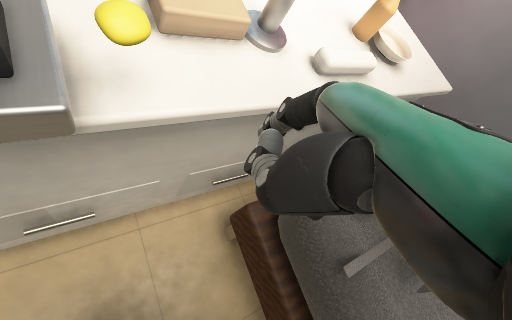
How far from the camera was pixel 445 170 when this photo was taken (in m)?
0.066

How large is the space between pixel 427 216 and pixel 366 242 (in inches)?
29.99

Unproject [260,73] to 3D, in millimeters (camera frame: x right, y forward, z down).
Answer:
(10, 529, -184)

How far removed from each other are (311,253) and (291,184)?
69.2cm

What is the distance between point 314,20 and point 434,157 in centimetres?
79.3

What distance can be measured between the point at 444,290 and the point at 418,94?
1002 millimetres

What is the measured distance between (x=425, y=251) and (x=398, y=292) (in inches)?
32.24

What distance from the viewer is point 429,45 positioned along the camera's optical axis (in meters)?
1.453

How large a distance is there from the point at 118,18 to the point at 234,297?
43.87 inches

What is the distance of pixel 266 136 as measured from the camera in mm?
196

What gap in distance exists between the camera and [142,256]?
0.988 meters

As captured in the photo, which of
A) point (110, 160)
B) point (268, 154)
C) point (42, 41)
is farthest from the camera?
point (110, 160)

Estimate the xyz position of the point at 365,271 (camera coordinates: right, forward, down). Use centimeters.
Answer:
(30.6, 69.7, 31.2)

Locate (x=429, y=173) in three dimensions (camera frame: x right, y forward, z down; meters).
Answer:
(0.048, 0.069, 0.004)

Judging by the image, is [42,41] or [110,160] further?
[110,160]

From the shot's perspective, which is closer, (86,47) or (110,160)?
(86,47)

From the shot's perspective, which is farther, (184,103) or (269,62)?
(269,62)

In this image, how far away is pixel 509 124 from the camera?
4.080 feet

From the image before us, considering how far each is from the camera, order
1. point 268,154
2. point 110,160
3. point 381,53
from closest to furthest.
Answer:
point 268,154, point 110,160, point 381,53

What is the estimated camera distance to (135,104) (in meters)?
0.373

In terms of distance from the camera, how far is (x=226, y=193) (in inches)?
49.71

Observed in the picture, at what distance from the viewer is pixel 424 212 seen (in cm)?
6.7

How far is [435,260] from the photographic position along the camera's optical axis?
0.213 feet
